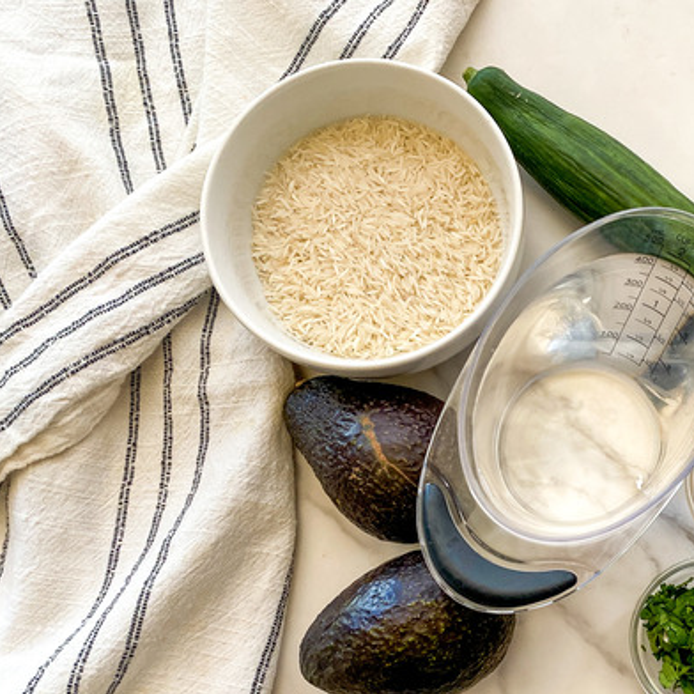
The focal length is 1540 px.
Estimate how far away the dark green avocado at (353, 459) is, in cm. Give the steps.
Endpoints: (381, 382), (382, 541)
True size ≈ 7.5 cm
Size in the image = √((382 - 381)² + (541 - 382)²) = 159 px
Depth = focal length · true size / size in the image = 1540 · 7.5 / 159 = 72.6 cm
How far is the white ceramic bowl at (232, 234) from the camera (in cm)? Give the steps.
Endpoints: (199, 218), (525, 218)
True size ≈ 15.6 cm
Size in the image = 525 - 199 = 326 px
Depth = focal length · true size / size in the image = 1540 · 15.6 / 326 = 73.7 cm
